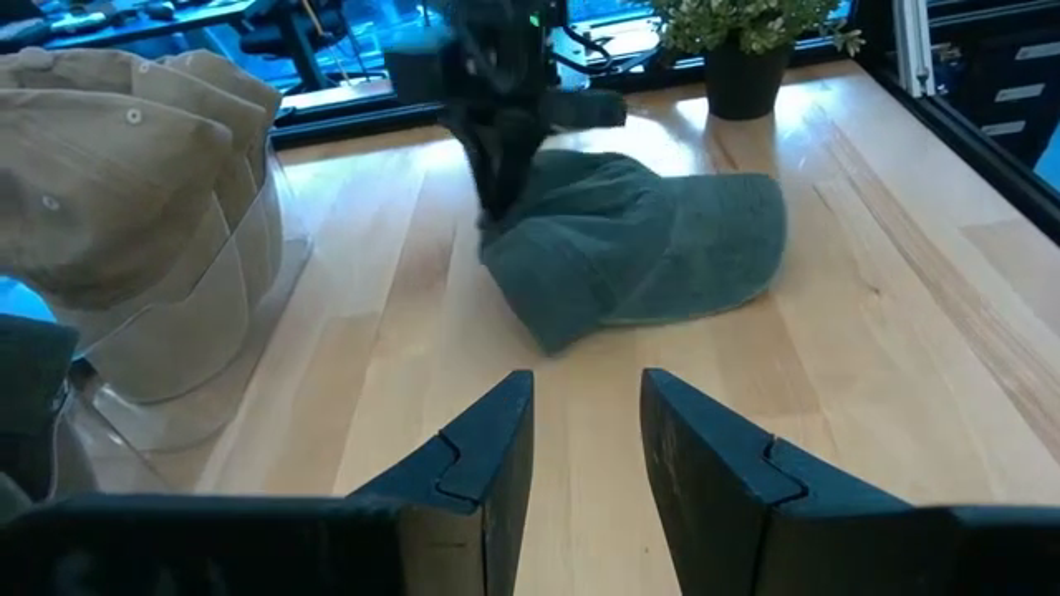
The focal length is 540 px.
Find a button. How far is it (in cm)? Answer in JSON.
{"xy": [35, 58], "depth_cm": 34.5}
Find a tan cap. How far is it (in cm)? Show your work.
Position in the image: (111, 158)
Opposite edges: (115, 95), (115, 303)
Apparent size = 303 - 95 = 208 px
True size ≈ 12.6 cm
Depth = focal length × true size / apparent size = 540 × 12.6 / 208 = 32.7 cm
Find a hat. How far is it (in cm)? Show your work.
Position in the image: (623, 247)
Opposite edges: (488, 266), (781, 194)
Apparent size = √((781 - 488)² + (266 - 194)²) = 302 px
True size ≈ 20.7 cm
Depth = focal length × true size / apparent size = 540 × 20.7 / 302 = 37.0 cm
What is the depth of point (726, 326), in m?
0.350
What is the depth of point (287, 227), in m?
0.524
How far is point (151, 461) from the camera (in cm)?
35.1
